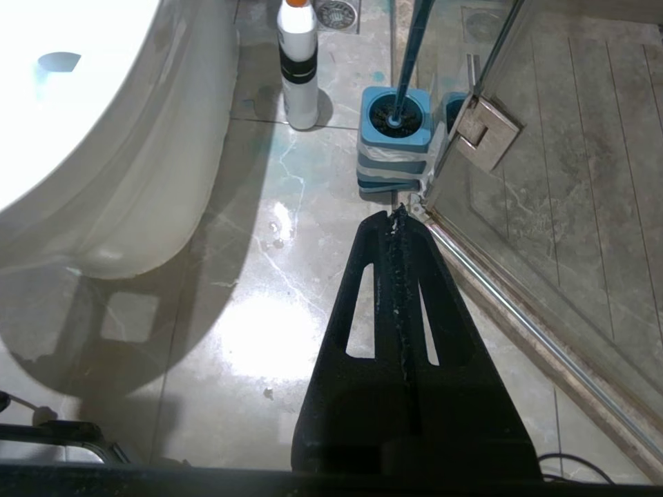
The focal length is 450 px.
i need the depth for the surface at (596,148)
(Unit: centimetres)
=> 41.1
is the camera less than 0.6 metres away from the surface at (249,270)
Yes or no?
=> No.
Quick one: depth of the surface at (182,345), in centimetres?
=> 68.9
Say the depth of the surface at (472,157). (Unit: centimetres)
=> 52.7
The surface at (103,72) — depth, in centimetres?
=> 36.9
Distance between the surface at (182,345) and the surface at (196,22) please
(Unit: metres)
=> 0.451
